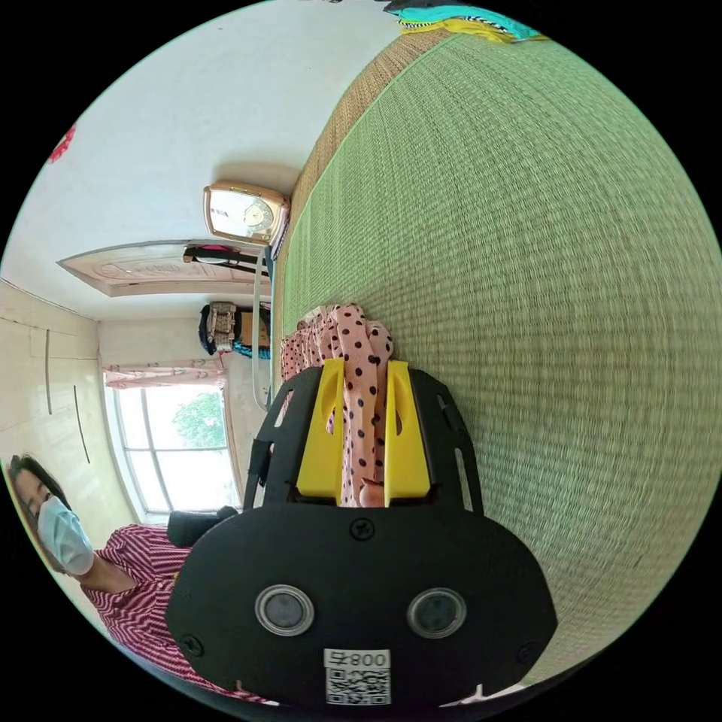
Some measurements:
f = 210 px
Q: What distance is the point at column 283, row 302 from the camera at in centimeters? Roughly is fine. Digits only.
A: 75
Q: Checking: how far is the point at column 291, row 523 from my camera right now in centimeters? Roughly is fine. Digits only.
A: 5
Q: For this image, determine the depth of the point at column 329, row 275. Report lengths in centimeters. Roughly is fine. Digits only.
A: 34
